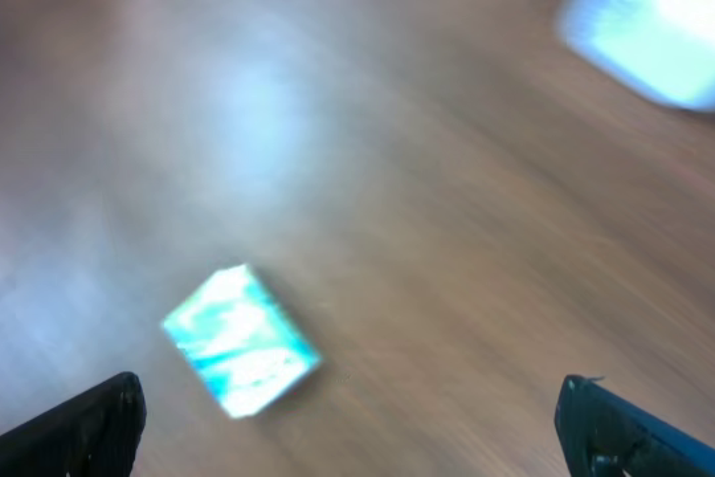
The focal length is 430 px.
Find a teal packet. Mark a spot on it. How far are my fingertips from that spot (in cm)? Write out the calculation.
Where the fingertips would meet: at (349, 395), depth ~ 9.5 cm
Teal packet: at (250, 355), depth ~ 25.1 cm
Forward = object depth - fingertip depth = 25.1 - 9.5 = 15.6 cm
Right of the fingertips ~ -5.8 cm
Down from the fingertips ~ 3.4 cm
Distance = sqrt(forward**2 + right**2 + down**2) = sqrt(15.6**2 + (-5.8)**2 + 3.4**2) = 17.0 cm
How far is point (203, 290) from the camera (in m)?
0.261
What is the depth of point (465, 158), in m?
0.273
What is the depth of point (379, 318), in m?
0.265
